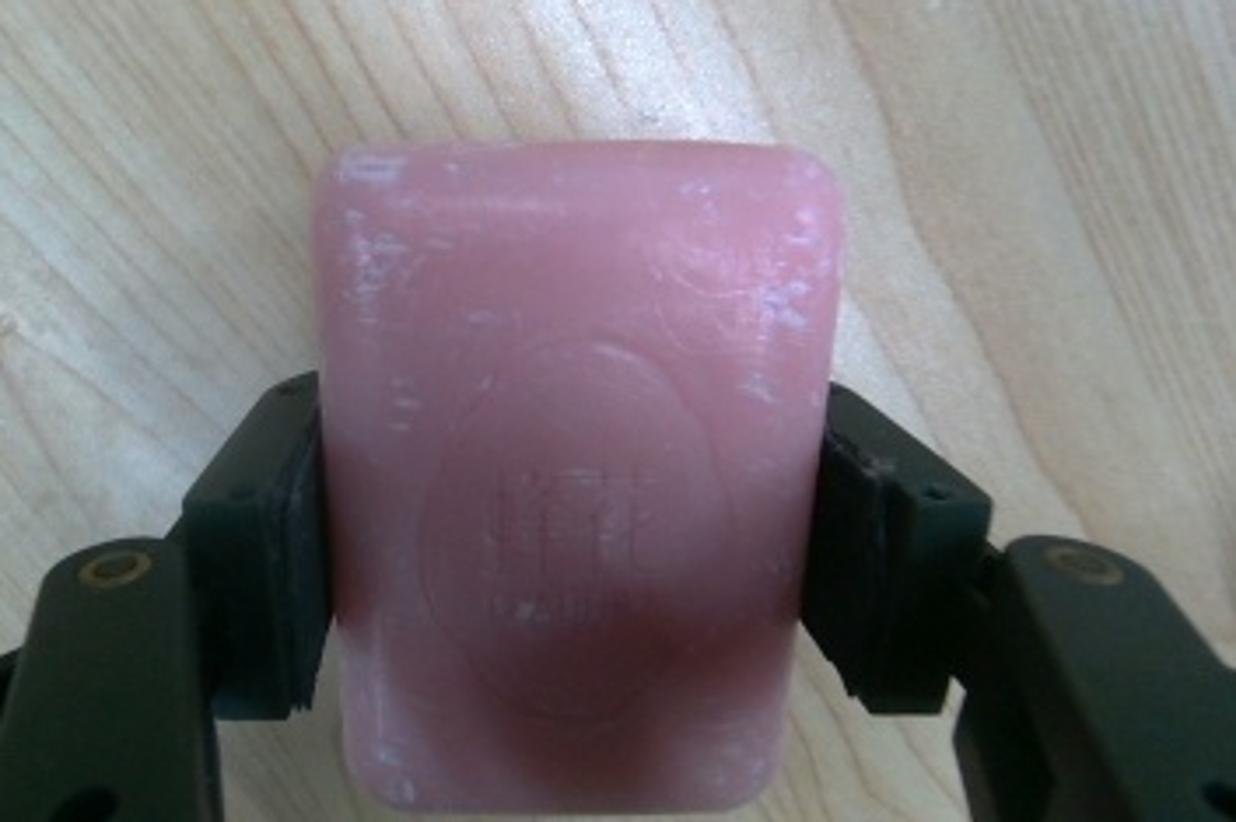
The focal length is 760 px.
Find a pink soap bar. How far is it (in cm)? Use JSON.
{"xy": [579, 288], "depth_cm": 6.3}
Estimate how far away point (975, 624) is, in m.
0.068
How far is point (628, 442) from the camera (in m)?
0.067
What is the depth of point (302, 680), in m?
0.071
